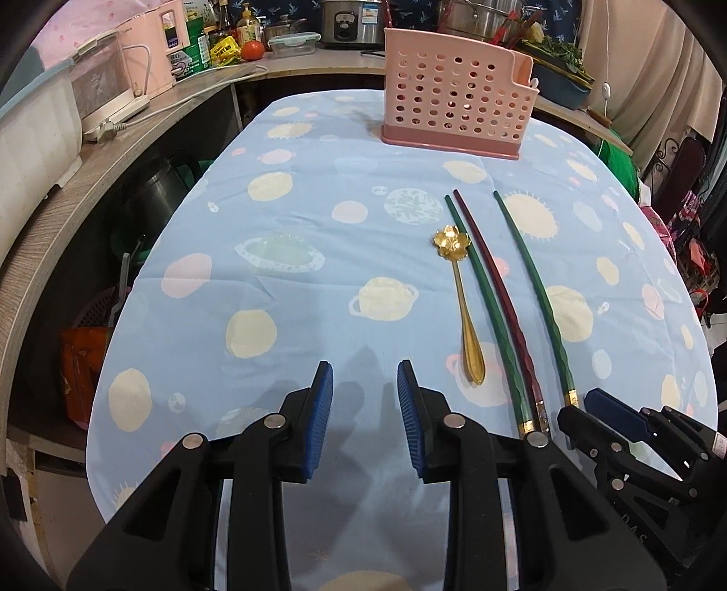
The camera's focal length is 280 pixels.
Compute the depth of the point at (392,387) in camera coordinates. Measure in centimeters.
15.0 centimeters
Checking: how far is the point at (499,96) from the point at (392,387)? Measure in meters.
0.317 meters
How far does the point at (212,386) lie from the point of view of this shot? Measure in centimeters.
14.5 centimeters
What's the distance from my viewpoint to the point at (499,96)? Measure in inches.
9.0 inches
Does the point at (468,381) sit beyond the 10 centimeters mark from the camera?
Yes
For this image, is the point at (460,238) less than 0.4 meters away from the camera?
Yes
